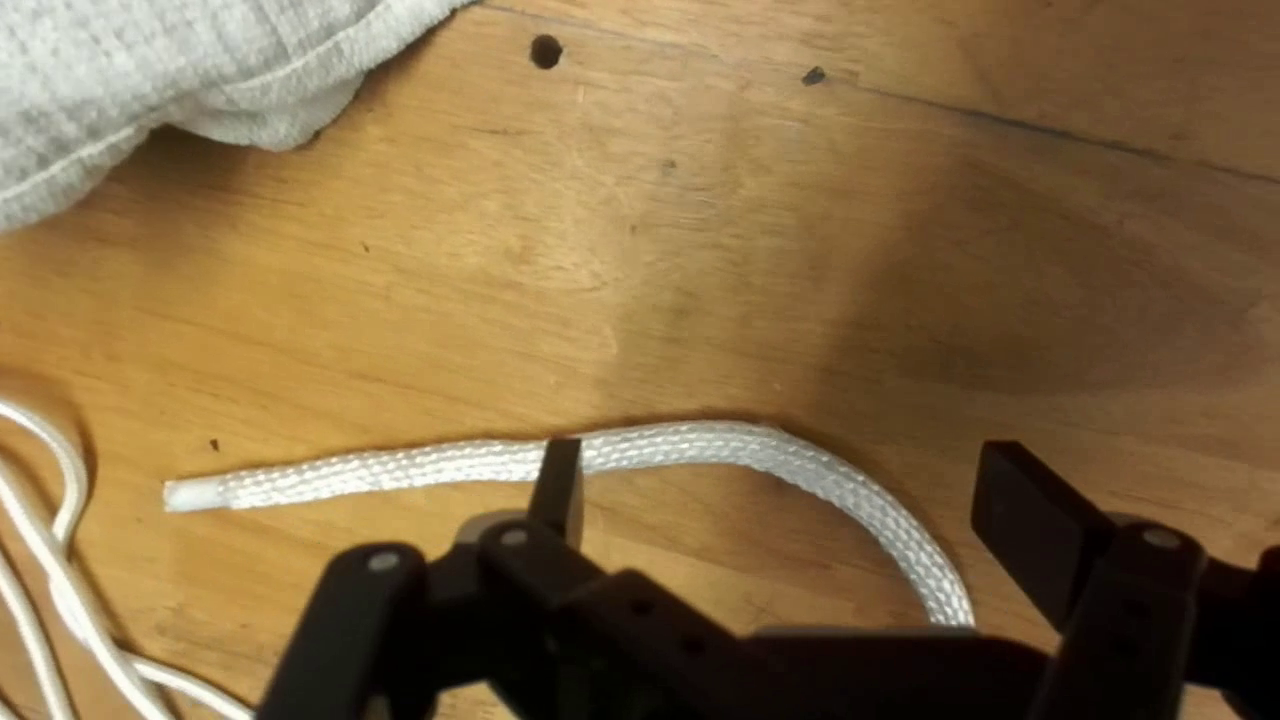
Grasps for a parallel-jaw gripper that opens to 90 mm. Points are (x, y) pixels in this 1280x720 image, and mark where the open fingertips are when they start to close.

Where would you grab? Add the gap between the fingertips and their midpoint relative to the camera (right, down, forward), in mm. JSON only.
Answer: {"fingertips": [[359, 414], [391, 522]], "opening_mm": 40, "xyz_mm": [-93, 36, 253]}

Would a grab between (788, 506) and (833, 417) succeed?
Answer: Yes

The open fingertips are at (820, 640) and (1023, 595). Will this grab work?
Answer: No

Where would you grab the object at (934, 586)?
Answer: [[789, 512], [839, 413]]

